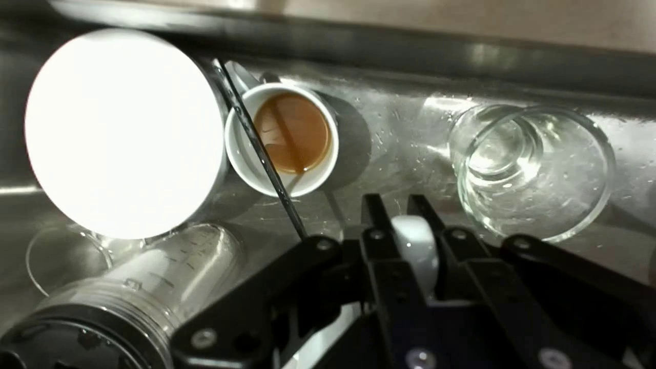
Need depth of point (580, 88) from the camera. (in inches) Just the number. 11.9
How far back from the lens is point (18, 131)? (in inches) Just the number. 12.7
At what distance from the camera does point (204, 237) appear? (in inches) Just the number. 13.1
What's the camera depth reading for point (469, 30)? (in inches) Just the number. 5.7
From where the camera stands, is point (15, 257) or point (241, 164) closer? point (241, 164)
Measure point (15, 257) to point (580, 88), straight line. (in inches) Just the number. 20.4
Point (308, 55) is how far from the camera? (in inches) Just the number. 12.3
